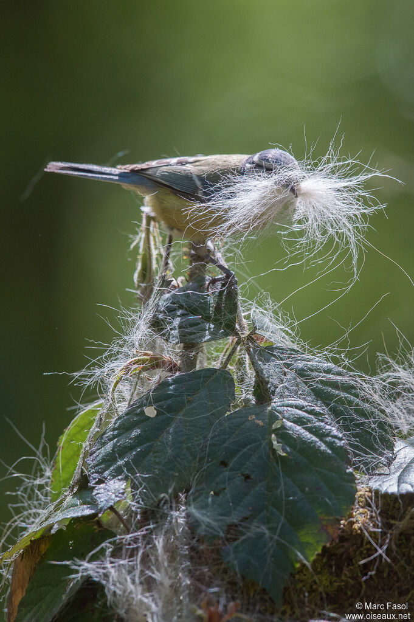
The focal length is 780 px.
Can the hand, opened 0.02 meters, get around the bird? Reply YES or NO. NO
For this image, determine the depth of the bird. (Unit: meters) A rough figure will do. Looks like 0.35 meters.
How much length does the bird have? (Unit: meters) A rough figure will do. Somewhere around 0.11 meters.
